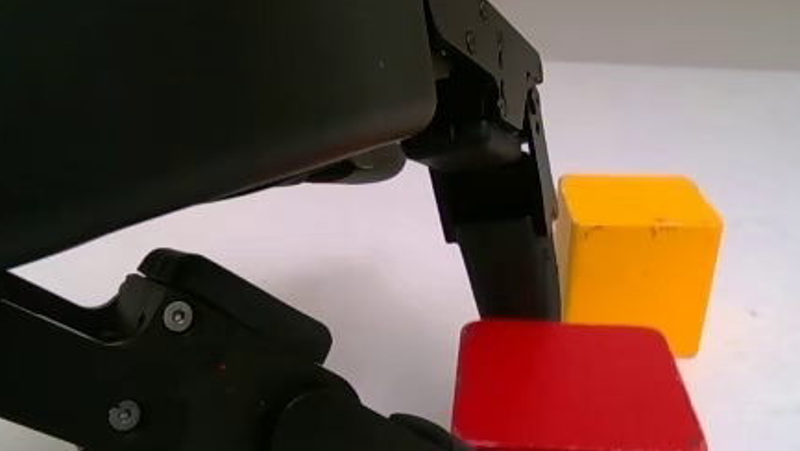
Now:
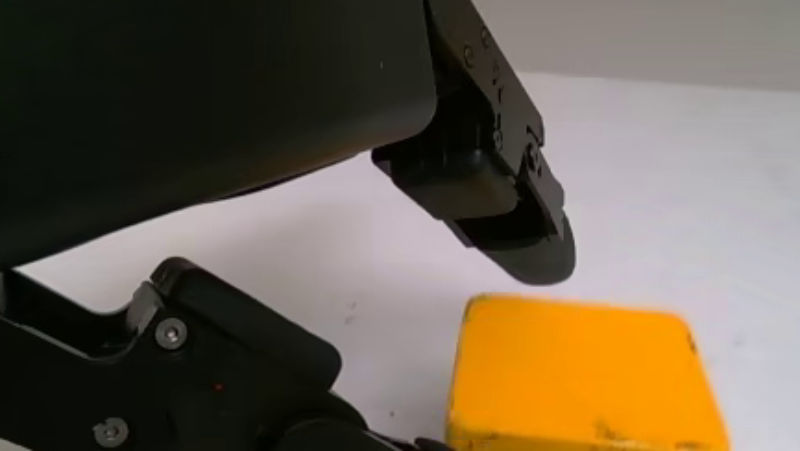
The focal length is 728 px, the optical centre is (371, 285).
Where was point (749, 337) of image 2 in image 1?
[752, 224]
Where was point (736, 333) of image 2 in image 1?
[743, 222]
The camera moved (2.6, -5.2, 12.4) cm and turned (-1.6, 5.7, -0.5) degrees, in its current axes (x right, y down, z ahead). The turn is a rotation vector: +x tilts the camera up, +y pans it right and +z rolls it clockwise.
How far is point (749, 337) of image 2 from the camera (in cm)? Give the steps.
In image 1: (752, 224)
Lens distortion: small
Corrected for the turn = (752, 224) rotated by (1.6, -5.7, 0.5) degrees = (665, 210)
Disparity in y = 210 - 337 = -127 px
Pixels from centre = 210 - 285 = -75 px
Depth = (focal length · move down - pixels from centre · move ahead) / disparity = (728 · (-5.2) - (-75) · 12.4) / (-127) = (-3785.6 - (-930)) / (-127) = -2855.6 / (-127) = 22.5 cm
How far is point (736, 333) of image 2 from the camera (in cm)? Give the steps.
In image 1: (743, 222)
Lens distortion: small
Corrected for the turn = (743, 222) rotated by (1.6, -5.7, 0.5) degrees = (657, 207)
Disparity in y = 207 - 333 = -126 px
Pixels from centre = 207 - 285 = -78 px
Depth = (focal length · move down - pixels from centre · move ahead) / disparity = (728 · (-5.2) - (-78) · 12.4) / (-126) = (-3785.6 - (-967.2)) / (-126) = -2818.4 / (-126) = 22.4 cm
